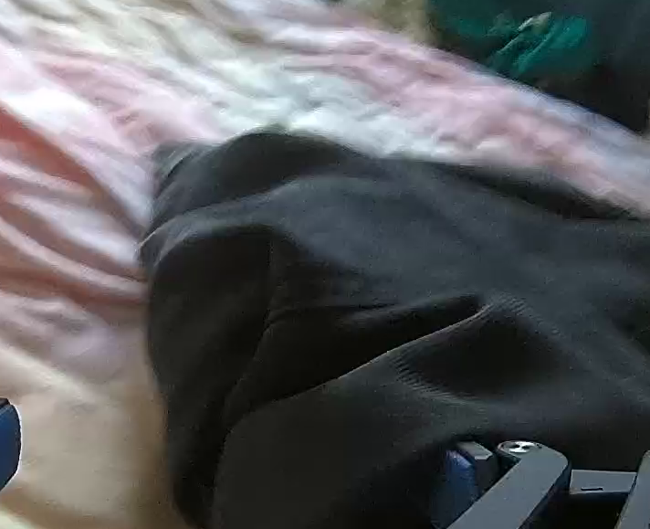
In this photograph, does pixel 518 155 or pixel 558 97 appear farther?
pixel 558 97

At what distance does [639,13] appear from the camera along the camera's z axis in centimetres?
189.1

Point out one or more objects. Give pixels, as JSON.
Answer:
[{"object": "black garment", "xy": [426, 303]}]

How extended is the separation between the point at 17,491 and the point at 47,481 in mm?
11

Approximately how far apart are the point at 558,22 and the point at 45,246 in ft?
5.249

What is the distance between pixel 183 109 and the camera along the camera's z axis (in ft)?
1.677

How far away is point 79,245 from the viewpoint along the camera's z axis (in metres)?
0.303

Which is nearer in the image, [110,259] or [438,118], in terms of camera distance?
[110,259]

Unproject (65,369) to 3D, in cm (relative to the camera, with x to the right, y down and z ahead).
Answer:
(-9.9, 4.1, 24.9)

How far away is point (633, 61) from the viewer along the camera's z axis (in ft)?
6.451

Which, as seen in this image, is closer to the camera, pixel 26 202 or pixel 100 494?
pixel 100 494

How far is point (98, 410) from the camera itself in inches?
9.51

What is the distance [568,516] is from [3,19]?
56.7cm

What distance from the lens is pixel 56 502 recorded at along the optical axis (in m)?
0.206

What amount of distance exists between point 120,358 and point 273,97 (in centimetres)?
39.1

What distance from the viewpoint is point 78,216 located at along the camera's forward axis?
31.9 cm

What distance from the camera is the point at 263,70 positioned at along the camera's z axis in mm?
641

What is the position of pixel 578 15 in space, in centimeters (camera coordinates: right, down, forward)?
(79.5, -73.8, 190.5)
